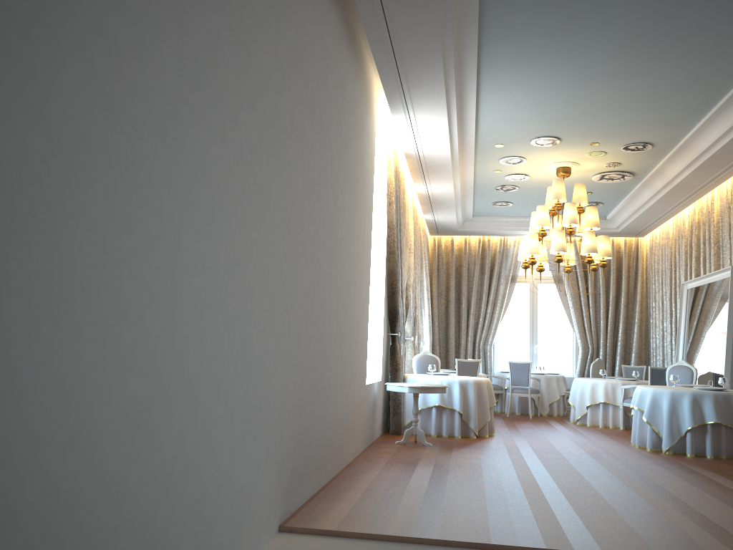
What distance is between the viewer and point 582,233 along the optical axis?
10.6 metres

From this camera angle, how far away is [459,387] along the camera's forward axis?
9.09 metres

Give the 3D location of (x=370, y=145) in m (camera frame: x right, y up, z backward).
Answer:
(0.05, 1.55, -7.59)

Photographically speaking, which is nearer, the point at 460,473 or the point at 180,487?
the point at 180,487

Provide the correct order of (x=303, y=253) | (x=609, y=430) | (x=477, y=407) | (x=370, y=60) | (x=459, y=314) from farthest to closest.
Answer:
(x=459, y=314) → (x=609, y=430) → (x=477, y=407) → (x=370, y=60) → (x=303, y=253)

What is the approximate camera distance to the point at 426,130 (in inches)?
327

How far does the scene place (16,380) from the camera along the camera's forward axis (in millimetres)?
1715

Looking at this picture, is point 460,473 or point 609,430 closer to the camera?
point 460,473

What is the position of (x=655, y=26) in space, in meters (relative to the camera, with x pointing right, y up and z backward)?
(2.74, 2.35, -6.02)

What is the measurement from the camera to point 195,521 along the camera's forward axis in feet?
9.44

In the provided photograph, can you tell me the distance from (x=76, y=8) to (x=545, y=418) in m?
12.0

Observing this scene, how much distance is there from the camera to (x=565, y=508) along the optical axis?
4.98 m

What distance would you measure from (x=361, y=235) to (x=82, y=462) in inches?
206

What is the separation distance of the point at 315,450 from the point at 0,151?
3.93 metres

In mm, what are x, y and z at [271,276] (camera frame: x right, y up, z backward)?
(-584, -7, -3908)

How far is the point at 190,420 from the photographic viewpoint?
2804 millimetres

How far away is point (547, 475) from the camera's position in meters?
6.38

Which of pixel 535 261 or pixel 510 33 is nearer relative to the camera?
pixel 510 33

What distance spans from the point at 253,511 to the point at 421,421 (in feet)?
18.6

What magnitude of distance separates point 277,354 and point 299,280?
2.25ft

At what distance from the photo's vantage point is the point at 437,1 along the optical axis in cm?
527

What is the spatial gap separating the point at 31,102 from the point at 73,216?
1.17 ft

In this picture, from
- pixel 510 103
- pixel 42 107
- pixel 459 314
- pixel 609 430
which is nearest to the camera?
pixel 42 107
